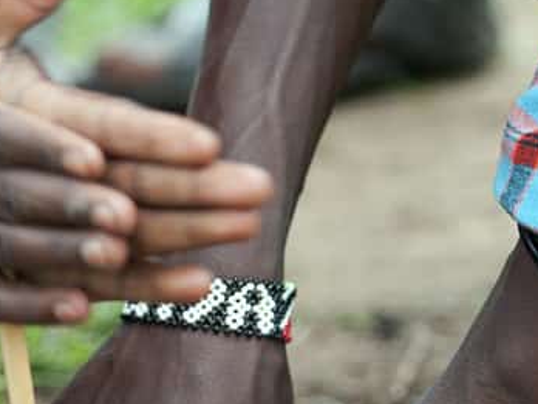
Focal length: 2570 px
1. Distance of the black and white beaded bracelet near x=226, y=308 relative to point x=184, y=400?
4.0 cm
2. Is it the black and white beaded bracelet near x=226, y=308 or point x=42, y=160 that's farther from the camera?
the black and white beaded bracelet near x=226, y=308
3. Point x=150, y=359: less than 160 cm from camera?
yes
